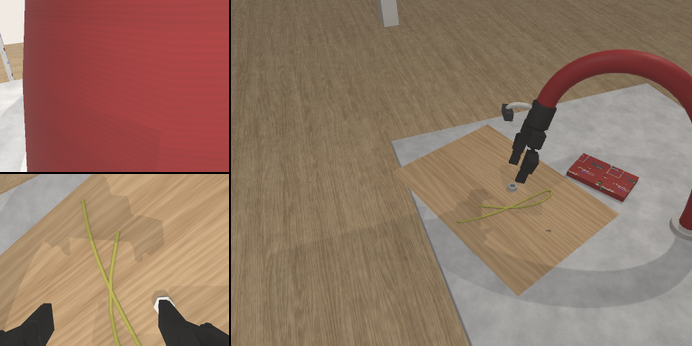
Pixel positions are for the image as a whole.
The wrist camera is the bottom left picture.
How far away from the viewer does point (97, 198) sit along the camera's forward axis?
0.986 ft

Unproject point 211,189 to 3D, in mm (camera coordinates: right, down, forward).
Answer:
(144, -104, 259)

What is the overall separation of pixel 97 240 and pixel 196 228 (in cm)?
15.5

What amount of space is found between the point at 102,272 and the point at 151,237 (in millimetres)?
94

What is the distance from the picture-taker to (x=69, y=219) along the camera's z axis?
0.309 metres

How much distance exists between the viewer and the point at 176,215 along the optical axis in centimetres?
26.7

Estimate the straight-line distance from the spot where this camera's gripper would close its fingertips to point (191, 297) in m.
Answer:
0.151

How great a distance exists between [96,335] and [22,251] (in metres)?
0.203

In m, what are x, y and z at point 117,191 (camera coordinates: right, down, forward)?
(0.005, -0.115, 0.293)

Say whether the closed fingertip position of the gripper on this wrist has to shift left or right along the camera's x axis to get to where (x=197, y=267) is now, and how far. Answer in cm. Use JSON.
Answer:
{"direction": "right", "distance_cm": 12.8}

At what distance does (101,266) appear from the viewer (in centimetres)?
28.0

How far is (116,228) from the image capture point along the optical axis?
0.941ft

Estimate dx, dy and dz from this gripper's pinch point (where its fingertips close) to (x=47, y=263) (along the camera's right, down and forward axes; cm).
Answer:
(-11.2, -4.3, 15.4)

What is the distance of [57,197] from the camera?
12.58 inches

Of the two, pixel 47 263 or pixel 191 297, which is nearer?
pixel 191 297

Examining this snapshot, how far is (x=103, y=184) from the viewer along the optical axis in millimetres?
300

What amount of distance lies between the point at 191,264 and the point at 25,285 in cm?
28.3

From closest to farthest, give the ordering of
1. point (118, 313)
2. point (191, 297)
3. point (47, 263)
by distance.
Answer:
point (191, 297) < point (118, 313) < point (47, 263)

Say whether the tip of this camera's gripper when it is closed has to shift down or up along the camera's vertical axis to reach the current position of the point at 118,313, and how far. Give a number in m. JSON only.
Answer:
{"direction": "down", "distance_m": 0.034}

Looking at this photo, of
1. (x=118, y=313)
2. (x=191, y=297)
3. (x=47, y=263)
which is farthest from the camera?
(x=47, y=263)

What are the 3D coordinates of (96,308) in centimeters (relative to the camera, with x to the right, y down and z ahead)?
(-2.9, 7.8, 28.1)

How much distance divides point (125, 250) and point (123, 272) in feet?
0.118

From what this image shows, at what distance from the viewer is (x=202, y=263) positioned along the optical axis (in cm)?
25.1

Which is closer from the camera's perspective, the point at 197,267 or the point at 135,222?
the point at 197,267

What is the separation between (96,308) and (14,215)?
238 millimetres

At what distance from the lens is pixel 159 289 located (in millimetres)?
262
